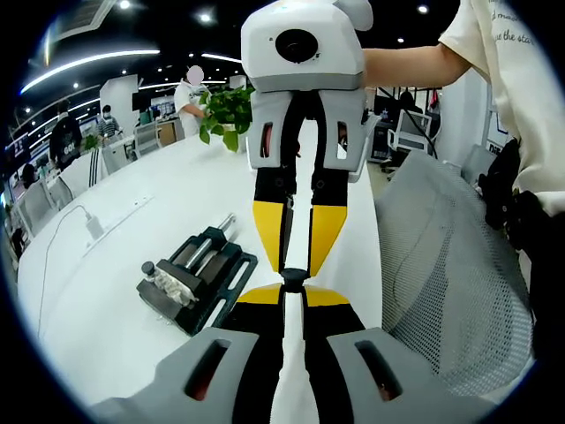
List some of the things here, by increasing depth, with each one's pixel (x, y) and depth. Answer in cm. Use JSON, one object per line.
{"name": "green potted plant", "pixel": [228, 116], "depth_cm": 62.5}
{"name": "gray mesh office chair", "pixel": [408, 136], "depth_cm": 180.7}
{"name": "gray mesh office chair", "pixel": [146, 136], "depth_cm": 223.0}

